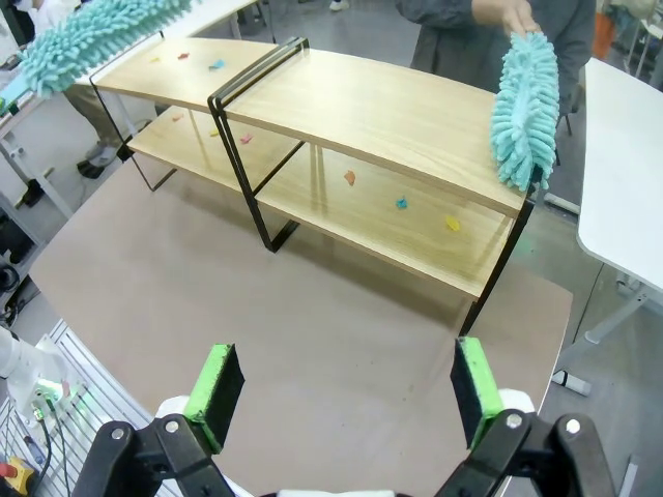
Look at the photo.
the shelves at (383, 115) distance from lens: 42.7 cm
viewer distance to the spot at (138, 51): 66.6 cm
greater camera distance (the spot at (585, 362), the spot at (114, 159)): The spot at (114, 159)
